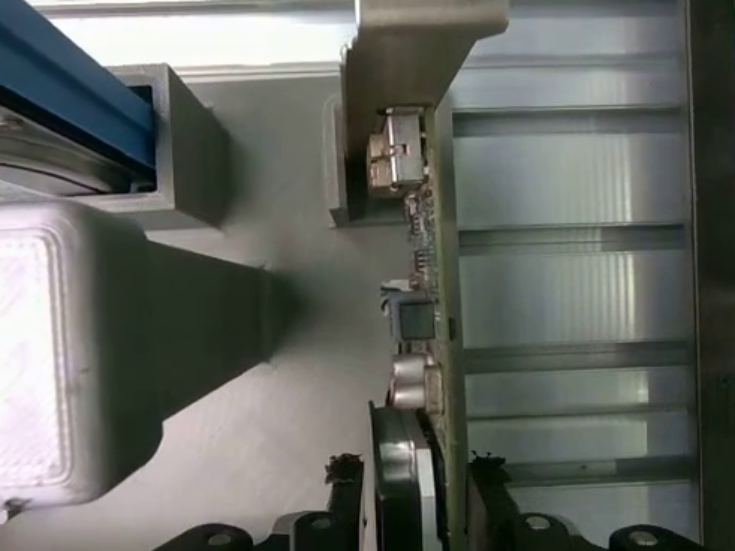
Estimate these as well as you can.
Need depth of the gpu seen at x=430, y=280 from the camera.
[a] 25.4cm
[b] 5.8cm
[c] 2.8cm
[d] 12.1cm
d
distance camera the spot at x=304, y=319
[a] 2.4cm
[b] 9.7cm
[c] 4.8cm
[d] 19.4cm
d
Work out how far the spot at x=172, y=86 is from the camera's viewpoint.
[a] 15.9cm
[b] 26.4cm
a
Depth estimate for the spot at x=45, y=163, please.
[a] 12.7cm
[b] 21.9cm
a
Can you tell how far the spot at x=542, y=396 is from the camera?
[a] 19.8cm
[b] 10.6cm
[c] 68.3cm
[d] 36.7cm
a
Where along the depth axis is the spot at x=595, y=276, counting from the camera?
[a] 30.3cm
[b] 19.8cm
b
